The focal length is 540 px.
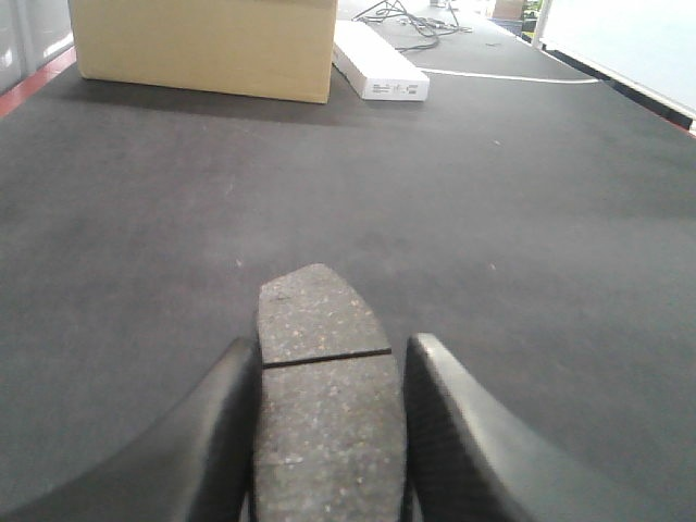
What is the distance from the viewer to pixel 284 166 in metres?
0.754

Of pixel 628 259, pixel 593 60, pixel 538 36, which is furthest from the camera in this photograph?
pixel 538 36

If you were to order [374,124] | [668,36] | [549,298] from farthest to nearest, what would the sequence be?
[668,36] → [374,124] → [549,298]

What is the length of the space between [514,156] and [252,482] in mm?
869

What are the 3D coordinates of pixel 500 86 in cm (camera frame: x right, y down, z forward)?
(39.3, -35.8, 127.4)

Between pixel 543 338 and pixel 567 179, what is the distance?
0.415 metres

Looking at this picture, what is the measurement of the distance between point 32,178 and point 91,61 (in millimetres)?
389

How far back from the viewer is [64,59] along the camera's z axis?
1.073 meters

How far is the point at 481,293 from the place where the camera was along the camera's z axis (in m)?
0.544

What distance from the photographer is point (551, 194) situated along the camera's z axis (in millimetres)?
776

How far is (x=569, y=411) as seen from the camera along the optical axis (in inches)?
16.60

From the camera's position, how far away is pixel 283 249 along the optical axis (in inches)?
22.57

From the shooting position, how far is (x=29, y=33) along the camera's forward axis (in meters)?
1.002

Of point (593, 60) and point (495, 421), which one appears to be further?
point (593, 60)

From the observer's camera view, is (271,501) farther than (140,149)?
No

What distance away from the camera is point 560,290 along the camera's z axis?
1.850 feet

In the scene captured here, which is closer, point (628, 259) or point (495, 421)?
point (495, 421)

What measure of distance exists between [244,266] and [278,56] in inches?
21.61

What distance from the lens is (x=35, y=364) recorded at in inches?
15.98

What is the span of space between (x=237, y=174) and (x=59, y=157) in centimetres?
22.9

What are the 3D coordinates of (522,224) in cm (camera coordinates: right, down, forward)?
(23.9, -1.7, 68.4)

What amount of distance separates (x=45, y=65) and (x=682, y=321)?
1.109 m

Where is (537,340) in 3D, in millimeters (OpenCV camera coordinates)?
(185, 94, 490)
